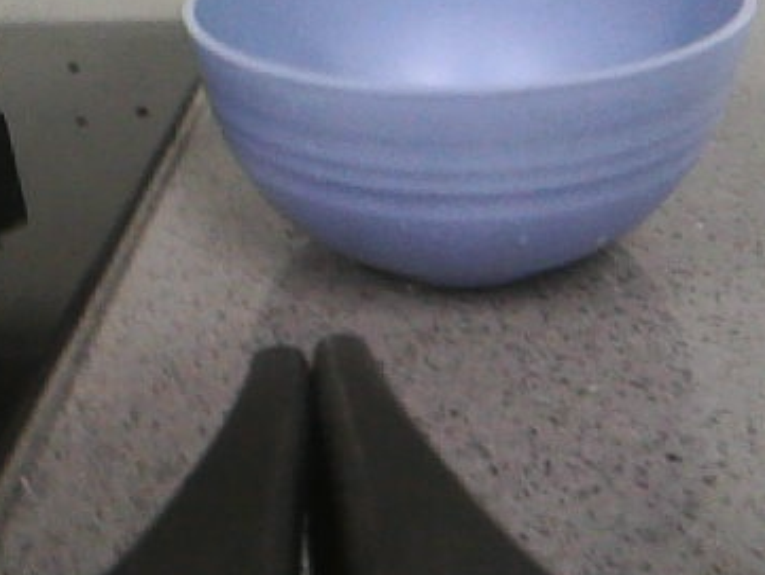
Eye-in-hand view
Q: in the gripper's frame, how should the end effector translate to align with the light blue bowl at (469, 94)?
right 32 millimetres, up 3 millimetres
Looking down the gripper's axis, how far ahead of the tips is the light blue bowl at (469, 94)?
105 millimetres
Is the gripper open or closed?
The gripper looks closed, with its two dark fingers together at the tips.
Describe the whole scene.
A light blue bowl with ridges around its side sits on a speckled grey-brown countertop. Two dark gripper fingers point toward it from the bottom of the photo. To the left, past the edge of the counter, is a grey surface with a few dark spots and a black object partly in view.
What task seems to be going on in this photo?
The gripper seems to be approaching a bowl, perhaps to pick it up or to put something in it.
